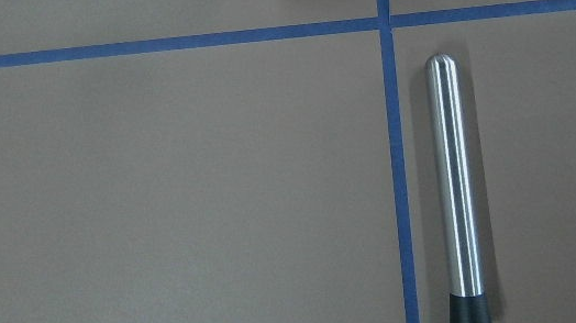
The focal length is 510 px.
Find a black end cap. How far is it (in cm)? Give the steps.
Position in the image: (469, 316)
Edge pixels: (450, 320), (490, 320)
Size in pixels = 490 - 450 = 40 px
Physical size: about 2.9 cm
Depth = focal length * physical size / size in pixels = 510 * 2.9 / 40 = 37.0 cm
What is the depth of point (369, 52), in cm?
39.0
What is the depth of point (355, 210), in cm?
38.7
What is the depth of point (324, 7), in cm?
39.3
